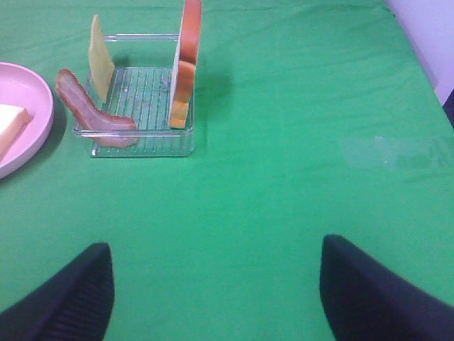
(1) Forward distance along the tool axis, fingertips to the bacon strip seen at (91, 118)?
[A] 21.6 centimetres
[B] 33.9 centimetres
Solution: [B]
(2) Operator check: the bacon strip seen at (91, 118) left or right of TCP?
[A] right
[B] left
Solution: [B]
